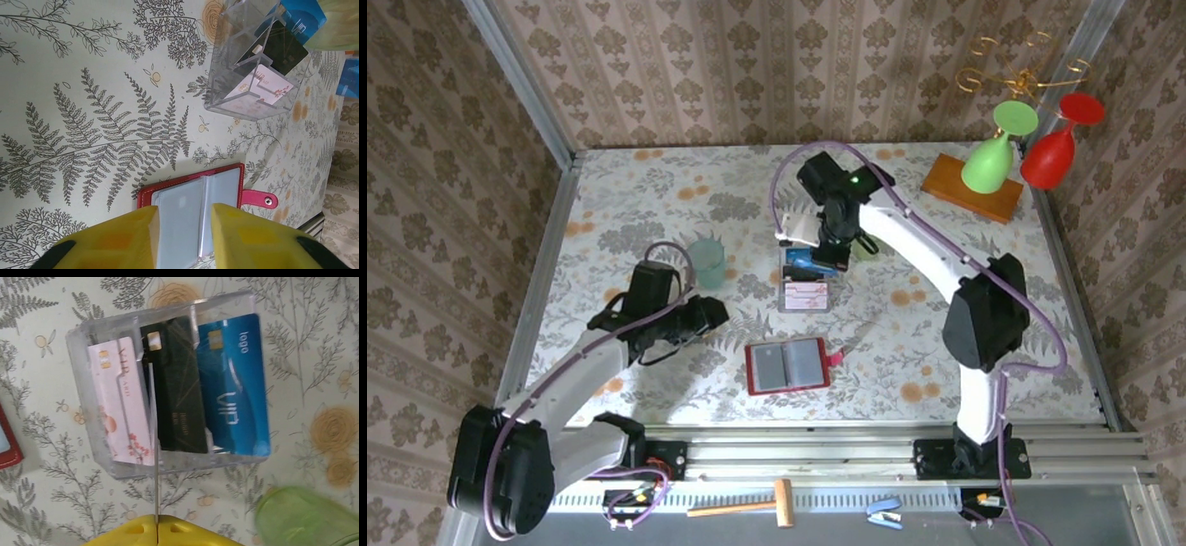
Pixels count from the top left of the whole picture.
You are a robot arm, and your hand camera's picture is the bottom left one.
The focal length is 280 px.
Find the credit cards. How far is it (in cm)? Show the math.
Location: (159, 366)
Edges: (164, 321), (184, 451)
Span in pixels = sqrt((184 - 164)^2 + (451 - 321)^2) = 132 px
Physical span ≈ 8.3 cm
Depth = focal length * physical span / span in pixels = 280 * 8.3 / 132 = 17.6 cm
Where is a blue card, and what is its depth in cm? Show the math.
Location: (233, 382)
Edges: (226, 319), (238, 454)
Span in pixels = sqrt((238 - 226)^2 + (454 - 319)^2) = 136 px
Physical span ≈ 8.5 cm
Depth = focal length * physical span / span in pixels = 280 * 8.5 / 136 = 17.5 cm
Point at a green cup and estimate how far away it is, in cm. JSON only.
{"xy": [308, 544], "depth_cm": 18.2}
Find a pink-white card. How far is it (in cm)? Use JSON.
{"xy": [119, 404], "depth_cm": 19.3}
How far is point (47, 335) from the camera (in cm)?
20.7
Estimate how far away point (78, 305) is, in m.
0.204
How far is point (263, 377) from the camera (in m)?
0.162
